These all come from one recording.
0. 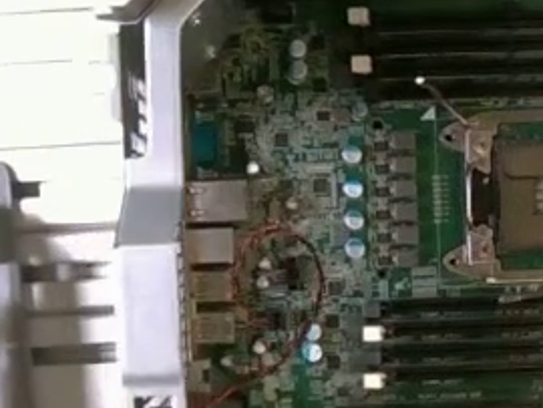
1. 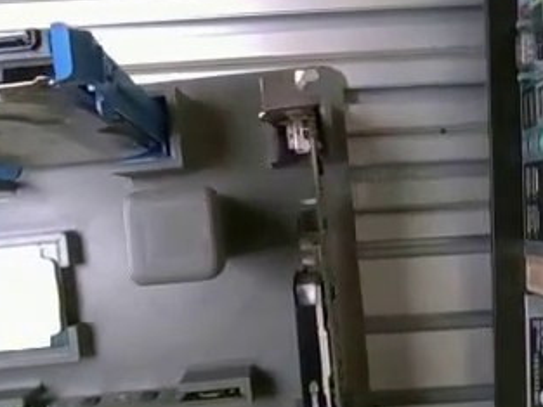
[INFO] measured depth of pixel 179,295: 349 mm
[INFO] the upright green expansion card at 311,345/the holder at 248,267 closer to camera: The upright green expansion card
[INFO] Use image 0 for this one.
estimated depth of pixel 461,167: 358 mm
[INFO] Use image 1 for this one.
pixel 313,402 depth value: 274 mm
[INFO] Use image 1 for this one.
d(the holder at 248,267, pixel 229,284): 13 mm
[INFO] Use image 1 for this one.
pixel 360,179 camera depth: 361 mm
